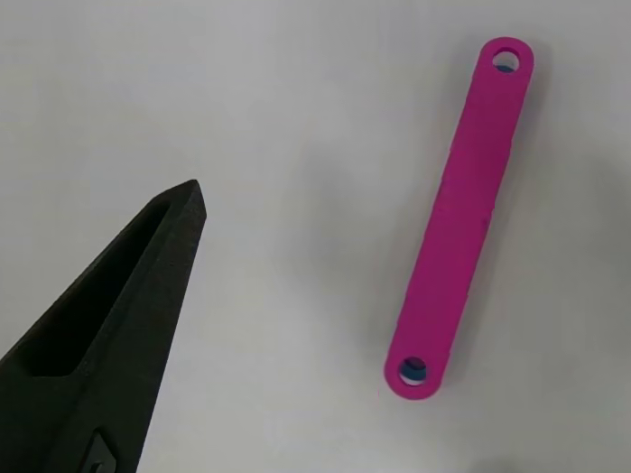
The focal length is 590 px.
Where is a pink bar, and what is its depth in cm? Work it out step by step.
Pixel: (433, 302)
Opposite edges: (405, 397), (514, 39)
Span in the image = √((514 - 405)² + (397 - 39)²) = 374 px
True span ≈ 13.1 cm
Depth = focal length · true span / span in the image = 590 · 13.1 / 374 = 20.7 cm
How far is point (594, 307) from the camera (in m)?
0.205
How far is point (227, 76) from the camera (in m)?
0.239
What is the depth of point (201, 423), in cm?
21.4
